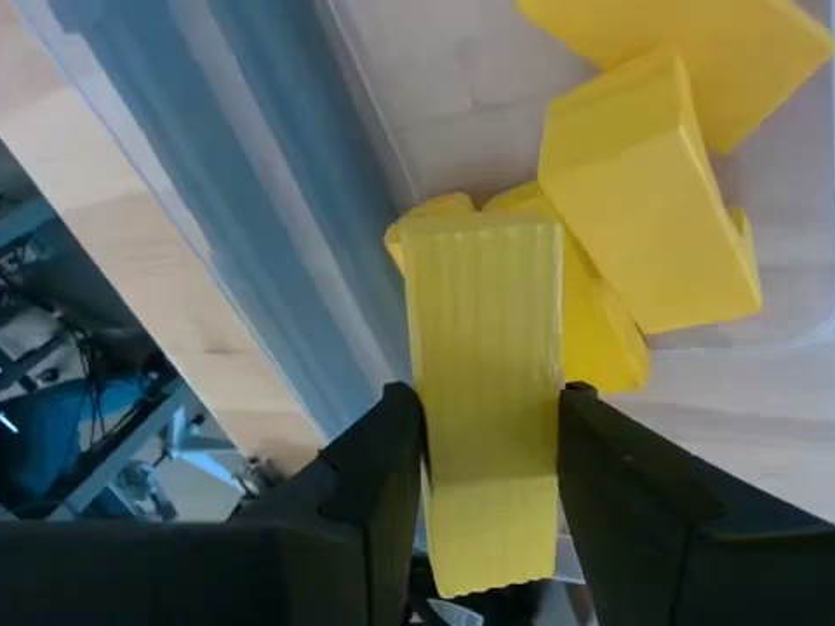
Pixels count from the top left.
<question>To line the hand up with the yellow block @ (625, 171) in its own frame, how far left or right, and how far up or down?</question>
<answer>2.7 cm right, 4.5 cm up</answer>
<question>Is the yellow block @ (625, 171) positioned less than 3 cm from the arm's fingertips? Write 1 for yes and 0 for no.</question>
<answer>0</answer>
